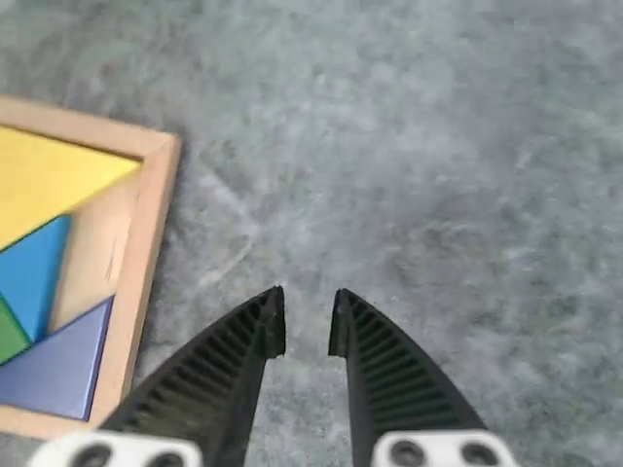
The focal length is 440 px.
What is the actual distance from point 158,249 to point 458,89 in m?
0.13

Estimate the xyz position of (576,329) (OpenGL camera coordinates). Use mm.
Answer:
(107, -40, -176)

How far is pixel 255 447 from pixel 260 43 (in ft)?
0.52

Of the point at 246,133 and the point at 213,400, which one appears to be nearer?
the point at 213,400

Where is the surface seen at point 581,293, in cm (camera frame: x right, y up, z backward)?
(10.9, -2.6, -17.6)

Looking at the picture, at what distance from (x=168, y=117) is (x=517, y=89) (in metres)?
0.14

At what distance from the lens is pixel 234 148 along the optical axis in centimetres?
17.4

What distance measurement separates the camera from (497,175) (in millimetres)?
176

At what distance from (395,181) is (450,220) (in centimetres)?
2.7

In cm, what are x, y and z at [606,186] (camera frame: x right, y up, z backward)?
(11.9, 1.7, -17.6)

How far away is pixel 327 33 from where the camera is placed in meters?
0.17

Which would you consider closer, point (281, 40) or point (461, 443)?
point (461, 443)

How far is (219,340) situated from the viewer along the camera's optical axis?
105 mm

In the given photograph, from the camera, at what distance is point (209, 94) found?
17.3 cm

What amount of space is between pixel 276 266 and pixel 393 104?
0.259 ft

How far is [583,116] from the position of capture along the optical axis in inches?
6.91

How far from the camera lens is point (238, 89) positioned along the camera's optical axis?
0.17m

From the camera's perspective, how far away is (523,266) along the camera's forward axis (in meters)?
0.18

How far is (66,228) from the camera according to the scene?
171 millimetres

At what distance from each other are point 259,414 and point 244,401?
0.290ft
